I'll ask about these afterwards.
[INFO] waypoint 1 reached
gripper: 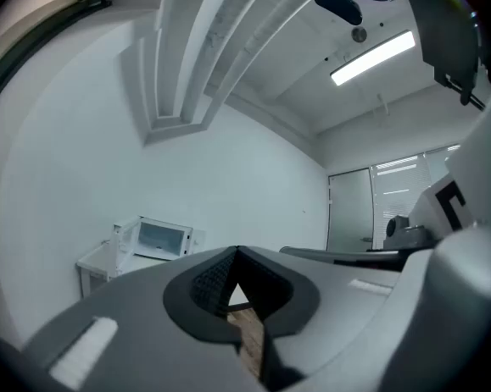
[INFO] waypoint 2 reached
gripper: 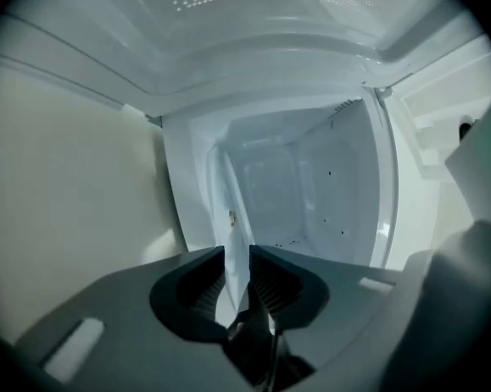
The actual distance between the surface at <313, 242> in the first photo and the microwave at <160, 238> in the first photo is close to 2.3 metres.
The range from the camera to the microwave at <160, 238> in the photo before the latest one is 0.9 metres.
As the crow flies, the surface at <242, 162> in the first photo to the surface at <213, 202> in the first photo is 0.6 metres.
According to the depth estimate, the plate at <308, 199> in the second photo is 0.3 metres from the camera.
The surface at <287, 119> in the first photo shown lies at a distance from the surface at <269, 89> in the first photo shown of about 0.7 metres.
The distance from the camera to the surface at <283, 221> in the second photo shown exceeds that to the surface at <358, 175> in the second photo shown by 0.2 metres.
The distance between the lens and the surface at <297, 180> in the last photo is 0.3 metres.
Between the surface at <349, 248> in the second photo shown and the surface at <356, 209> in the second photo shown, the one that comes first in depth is the surface at <356, 209> in the second photo shown.
